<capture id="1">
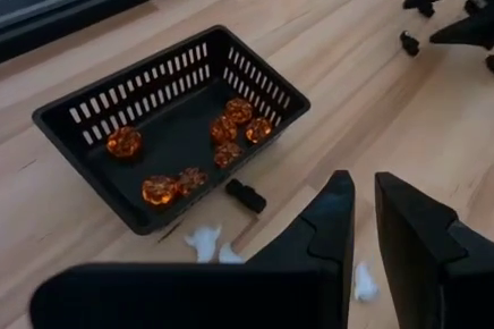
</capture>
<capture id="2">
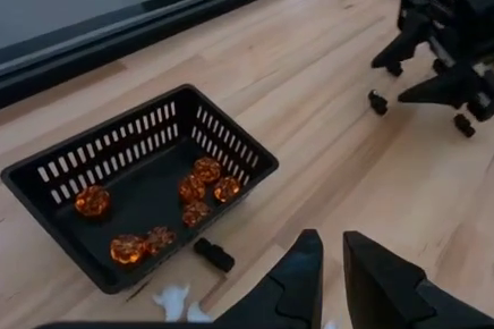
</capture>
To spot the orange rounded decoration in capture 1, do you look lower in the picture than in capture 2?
no
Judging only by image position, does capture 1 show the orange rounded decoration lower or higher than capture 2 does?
higher
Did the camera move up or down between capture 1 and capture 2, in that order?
up
